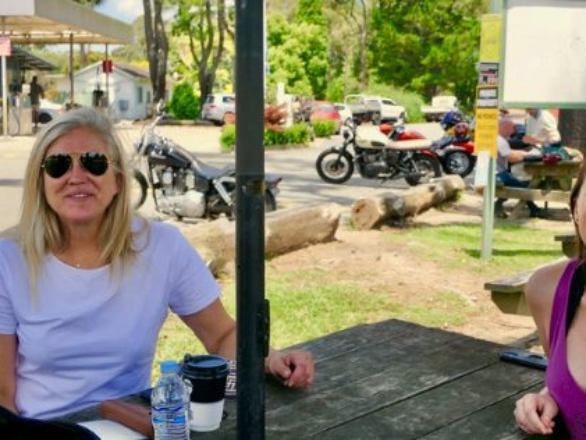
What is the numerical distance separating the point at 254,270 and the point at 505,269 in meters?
6.57

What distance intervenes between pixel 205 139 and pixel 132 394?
2595cm

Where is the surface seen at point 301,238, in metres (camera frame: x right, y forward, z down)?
(0.08, 8.47, 0.18)

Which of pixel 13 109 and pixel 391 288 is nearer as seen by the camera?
pixel 391 288

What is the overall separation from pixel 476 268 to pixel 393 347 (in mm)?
5213

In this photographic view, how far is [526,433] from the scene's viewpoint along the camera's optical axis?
2154 mm

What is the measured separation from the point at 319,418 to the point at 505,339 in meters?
3.75

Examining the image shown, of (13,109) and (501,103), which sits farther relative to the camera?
(13,109)

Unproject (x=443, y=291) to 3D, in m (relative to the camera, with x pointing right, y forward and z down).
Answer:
(1.19, 6.97, 0.57)

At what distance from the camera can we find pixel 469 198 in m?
13.7

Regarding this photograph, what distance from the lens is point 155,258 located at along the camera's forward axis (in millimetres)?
2598

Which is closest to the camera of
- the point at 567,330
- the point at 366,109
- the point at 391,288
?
the point at 567,330

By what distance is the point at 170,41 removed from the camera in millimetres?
78891

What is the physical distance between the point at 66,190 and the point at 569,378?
4.79 feet

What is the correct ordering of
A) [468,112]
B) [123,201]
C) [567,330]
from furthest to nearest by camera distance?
[468,112] > [123,201] > [567,330]

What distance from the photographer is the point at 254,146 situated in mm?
1556

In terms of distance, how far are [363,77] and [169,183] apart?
190ft

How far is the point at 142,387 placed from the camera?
2.60m

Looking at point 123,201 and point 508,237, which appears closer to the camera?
point 123,201

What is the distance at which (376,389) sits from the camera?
7.96ft

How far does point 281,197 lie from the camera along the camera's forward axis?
13.3m

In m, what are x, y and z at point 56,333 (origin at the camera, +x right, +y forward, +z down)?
(-0.64, 2.43, 0.31)

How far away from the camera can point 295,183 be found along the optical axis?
1548cm
